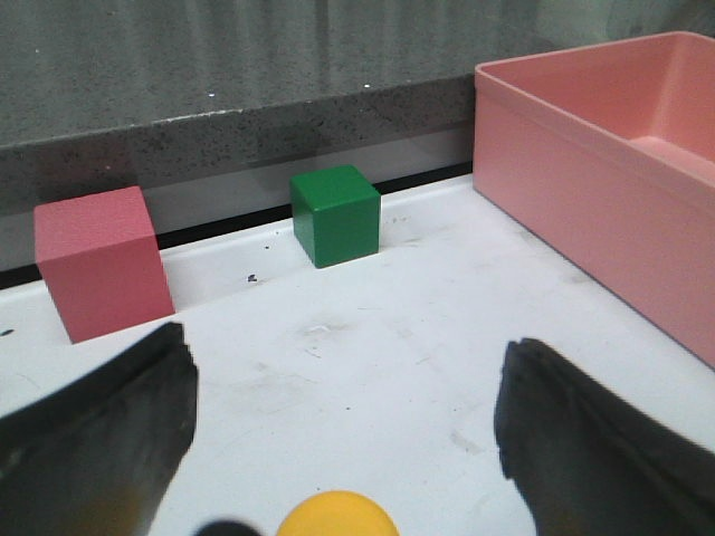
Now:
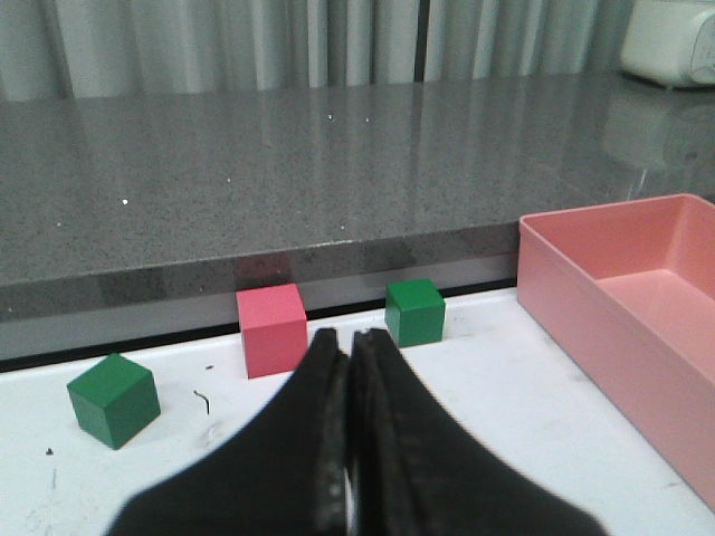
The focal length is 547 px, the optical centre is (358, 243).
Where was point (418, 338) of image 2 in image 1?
[344, 252]
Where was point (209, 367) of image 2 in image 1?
[6, 333]
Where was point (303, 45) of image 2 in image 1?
out of view
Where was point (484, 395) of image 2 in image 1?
[449, 322]
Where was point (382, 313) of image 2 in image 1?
[289, 223]
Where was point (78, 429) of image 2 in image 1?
out of view
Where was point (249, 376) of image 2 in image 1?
[73, 340]
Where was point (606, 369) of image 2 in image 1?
[622, 261]
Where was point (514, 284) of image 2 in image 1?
[466, 169]
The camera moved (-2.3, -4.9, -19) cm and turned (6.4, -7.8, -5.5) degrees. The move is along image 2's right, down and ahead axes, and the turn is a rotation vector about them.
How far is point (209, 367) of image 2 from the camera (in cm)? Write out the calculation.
Same point in image 1: (6, 333)
Lens distortion: small
Without the rotation = (6, 333) rotated by (-6.4, 7.8, 5.5) degrees = (88, 359)
Shift in x = 88 − 209 = -121 px
Pixels from centre = 88 − 358 = -270 px
Depth = (focal length × move right − pixels from centre × move ahead) / shift = (547 × (-2.3) − (-270) × (-19)) / (-121) = (-1258.1 − 5130) / (-121) = -6388.1 / (-121) = 52.8 cm
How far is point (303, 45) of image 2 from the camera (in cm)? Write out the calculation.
Same point in image 1: out of view, so can't triangulate
Depth ≈ 109.0 cm
